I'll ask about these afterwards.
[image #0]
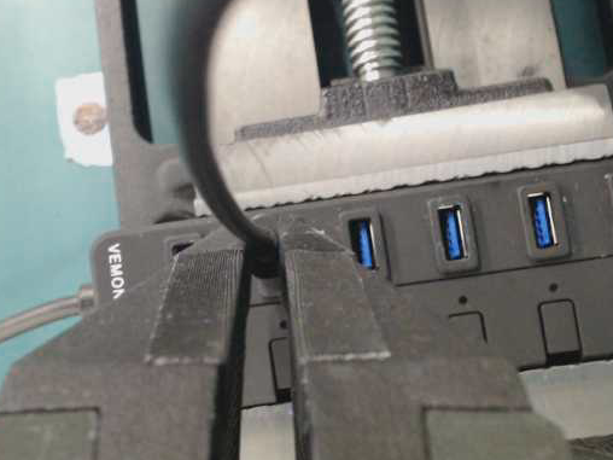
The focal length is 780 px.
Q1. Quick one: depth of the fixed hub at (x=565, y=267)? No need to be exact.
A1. 18 centimeters.

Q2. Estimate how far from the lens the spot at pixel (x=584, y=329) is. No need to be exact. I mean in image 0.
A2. Maybe 18 centimeters.

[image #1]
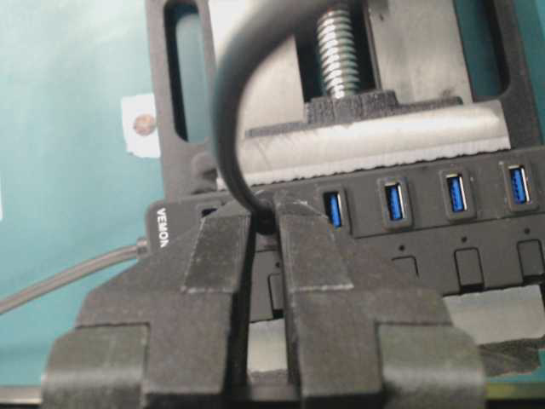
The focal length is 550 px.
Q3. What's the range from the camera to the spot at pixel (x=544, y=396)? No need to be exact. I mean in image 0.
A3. About 18 centimeters.

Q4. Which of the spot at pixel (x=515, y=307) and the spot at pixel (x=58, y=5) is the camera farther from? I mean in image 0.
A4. The spot at pixel (x=58, y=5) is deeper.

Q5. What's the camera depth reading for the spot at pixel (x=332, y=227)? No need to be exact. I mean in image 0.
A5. It's roughly 18 centimeters from the lens.

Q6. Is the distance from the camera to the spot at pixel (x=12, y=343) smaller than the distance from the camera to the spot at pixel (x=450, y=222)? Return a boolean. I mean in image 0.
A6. False

